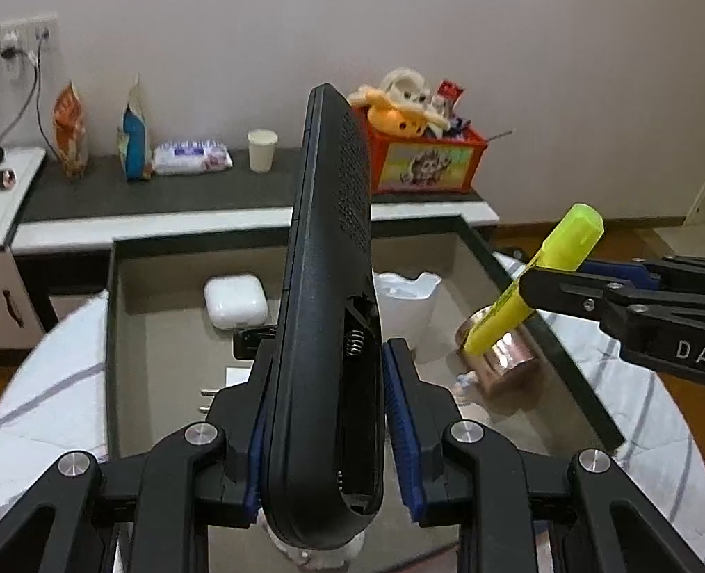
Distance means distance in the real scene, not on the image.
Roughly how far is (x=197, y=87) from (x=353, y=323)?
1.050m

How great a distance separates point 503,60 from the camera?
1163mm

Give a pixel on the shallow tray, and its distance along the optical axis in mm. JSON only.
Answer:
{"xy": [115, 325], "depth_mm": 232}

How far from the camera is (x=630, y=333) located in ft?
0.385

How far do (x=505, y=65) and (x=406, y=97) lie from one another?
1.721ft

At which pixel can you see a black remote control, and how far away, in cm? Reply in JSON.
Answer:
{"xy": [331, 286], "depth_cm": 10.5}

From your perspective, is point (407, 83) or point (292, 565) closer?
point (292, 565)

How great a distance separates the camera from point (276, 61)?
3.179 feet

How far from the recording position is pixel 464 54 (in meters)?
1.109

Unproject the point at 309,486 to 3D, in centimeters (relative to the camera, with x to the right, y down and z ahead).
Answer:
(-0.8, 3.9, 7.7)

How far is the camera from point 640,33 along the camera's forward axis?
1202mm

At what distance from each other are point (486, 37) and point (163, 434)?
4.283ft

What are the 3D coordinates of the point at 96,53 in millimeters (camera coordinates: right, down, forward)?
(-613, -547, 780)

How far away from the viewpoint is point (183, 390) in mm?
255

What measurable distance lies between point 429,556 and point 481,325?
4.73 inches

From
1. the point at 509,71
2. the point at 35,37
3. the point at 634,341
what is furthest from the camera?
the point at 509,71

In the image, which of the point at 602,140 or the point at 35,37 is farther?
the point at 602,140

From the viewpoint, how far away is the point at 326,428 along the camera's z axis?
8.6 centimetres

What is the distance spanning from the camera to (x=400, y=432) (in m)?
0.088
